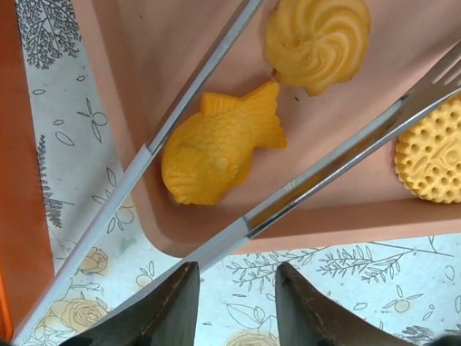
Reading the picture as a north-up map, is the fish-shaped cookie further north than the swirl?
No.
Which side should I shove the swirl from, left or right, so it slides out of the frame across the more distant side edge?
Right.
In the camera's image, would moving the swirl straight to the left head it toward the fish-shaped cookie?
Yes.
